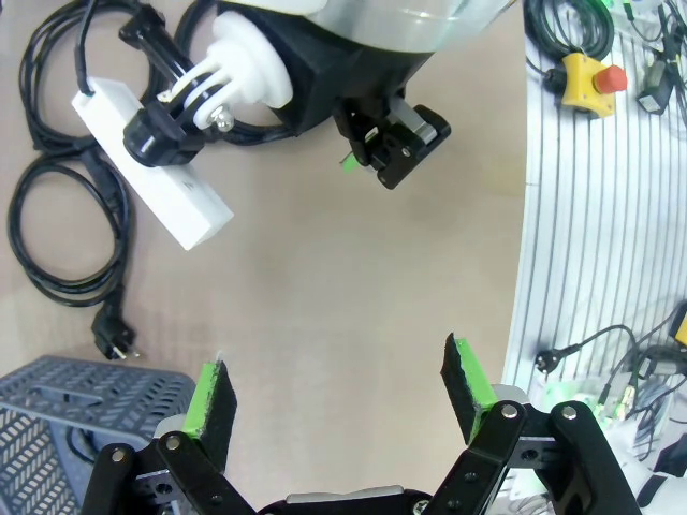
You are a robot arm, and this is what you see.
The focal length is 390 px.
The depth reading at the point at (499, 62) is 31.5 centimeters.
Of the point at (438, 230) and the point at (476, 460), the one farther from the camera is the point at (438, 230).
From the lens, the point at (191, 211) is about 12.0 centimeters away.
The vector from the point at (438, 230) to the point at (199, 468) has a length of 29.3 centimeters.
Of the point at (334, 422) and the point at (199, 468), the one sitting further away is the point at (334, 422).
